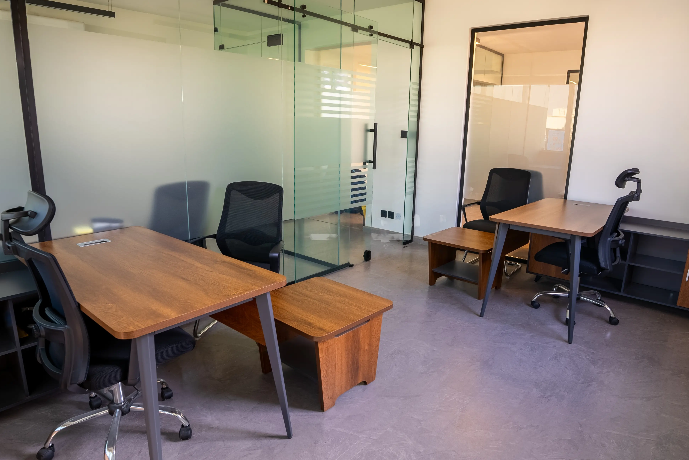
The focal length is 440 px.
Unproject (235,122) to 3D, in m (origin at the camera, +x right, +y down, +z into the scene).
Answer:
(-0.89, -0.88, 3.56)

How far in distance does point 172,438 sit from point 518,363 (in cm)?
218

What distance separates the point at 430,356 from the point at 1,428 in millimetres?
2478

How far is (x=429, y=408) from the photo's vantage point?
2.47 metres

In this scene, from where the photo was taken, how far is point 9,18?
94.9 inches

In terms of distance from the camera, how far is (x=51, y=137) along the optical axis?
2651 millimetres

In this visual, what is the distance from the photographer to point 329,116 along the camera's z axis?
422 cm

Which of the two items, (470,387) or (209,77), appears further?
(209,77)

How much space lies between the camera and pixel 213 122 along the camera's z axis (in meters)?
3.42

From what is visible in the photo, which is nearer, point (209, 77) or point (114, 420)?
point (114, 420)

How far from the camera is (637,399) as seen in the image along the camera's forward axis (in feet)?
8.57

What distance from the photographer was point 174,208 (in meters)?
3.30

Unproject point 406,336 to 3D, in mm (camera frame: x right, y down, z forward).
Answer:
(471, 800, 3333)

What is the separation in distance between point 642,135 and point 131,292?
15.0ft

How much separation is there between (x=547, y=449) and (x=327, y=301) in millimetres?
1365

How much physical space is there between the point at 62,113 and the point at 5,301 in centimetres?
116

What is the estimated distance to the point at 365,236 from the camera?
17.1ft

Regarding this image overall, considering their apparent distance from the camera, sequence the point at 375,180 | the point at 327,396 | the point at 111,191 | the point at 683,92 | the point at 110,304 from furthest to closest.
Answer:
the point at 375,180
the point at 683,92
the point at 111,191
the point at 327,396
the point at 110,304

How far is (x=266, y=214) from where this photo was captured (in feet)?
10.8

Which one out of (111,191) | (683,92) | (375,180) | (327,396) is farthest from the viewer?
(375,180)

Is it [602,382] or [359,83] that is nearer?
[602,382]

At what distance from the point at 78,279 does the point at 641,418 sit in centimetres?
301

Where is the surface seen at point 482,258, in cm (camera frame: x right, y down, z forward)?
(123, 26, 392)
